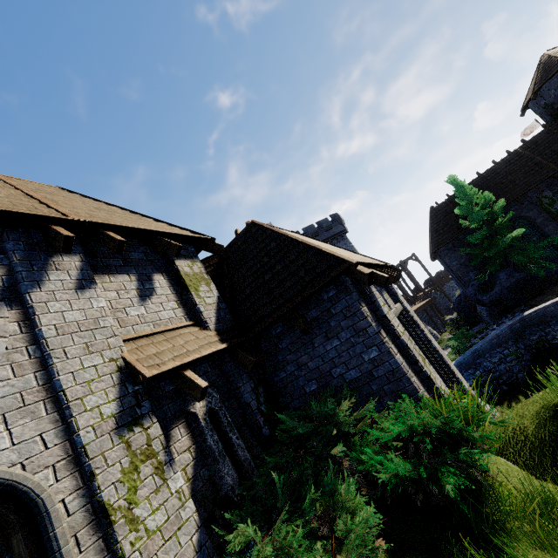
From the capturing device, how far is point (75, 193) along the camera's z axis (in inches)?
300

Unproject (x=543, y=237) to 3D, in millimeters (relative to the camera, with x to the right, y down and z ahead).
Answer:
(19413, -3038, 20469)

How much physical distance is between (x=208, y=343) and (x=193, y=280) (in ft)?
5.86

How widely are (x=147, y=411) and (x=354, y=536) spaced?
3.11 meters

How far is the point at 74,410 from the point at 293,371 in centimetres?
420

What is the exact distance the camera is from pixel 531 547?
2.91 meters

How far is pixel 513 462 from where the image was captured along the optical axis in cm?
489

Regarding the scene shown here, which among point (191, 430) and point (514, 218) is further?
point (514, 218)

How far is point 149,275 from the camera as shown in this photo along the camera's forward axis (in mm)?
6098

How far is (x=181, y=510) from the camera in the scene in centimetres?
374

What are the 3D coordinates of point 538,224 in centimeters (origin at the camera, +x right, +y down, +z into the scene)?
(1880, -395, 2022)

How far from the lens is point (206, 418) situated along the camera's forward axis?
489 cm

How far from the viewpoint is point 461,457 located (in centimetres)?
332

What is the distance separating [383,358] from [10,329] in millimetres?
5972

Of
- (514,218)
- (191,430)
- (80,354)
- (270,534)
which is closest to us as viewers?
(270,534)

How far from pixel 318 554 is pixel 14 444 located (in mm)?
3451

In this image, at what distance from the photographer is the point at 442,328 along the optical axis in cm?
3978

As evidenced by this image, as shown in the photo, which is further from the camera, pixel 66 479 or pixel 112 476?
pixel 112 476

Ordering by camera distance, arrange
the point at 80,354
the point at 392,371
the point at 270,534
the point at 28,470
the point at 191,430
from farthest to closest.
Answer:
the point at 392,371, the point at 191,430, the point at 80,354, the point at 270,534, the point at 28,470

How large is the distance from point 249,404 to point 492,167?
2718 centimetres

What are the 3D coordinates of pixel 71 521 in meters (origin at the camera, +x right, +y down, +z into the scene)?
(-2.24, 2.62, 3.02)

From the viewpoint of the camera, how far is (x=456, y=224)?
22.6m

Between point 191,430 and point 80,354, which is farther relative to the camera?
point 191,430
